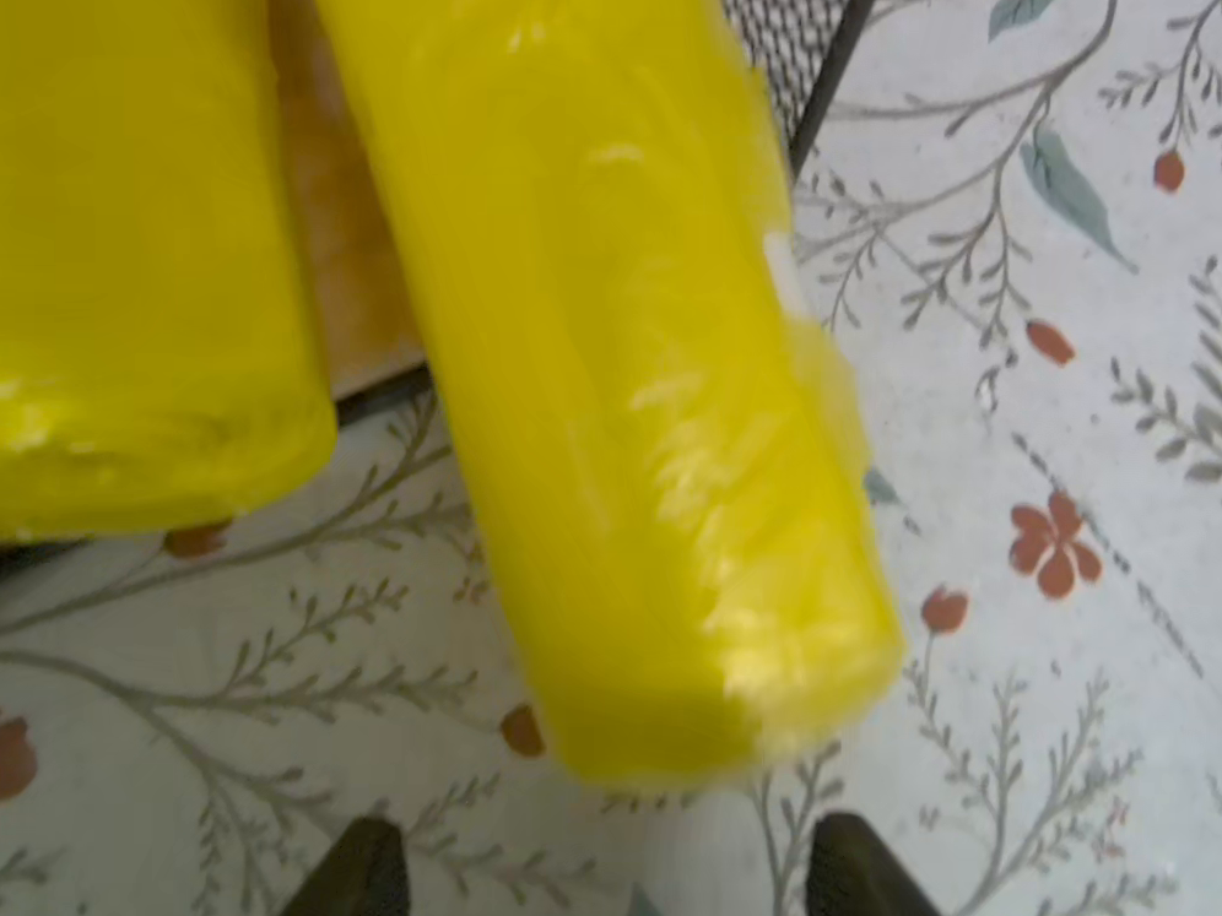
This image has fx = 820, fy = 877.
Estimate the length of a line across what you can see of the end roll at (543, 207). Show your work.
Physical size: about 4.5 cm
Edge pixels: (400, 252), (778, 135)
Size in the image = sqrt((778 - 400)^2 + (252 - 135)^2) = 396 px
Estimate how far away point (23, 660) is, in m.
0.117
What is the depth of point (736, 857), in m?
0.115
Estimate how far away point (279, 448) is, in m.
0.104
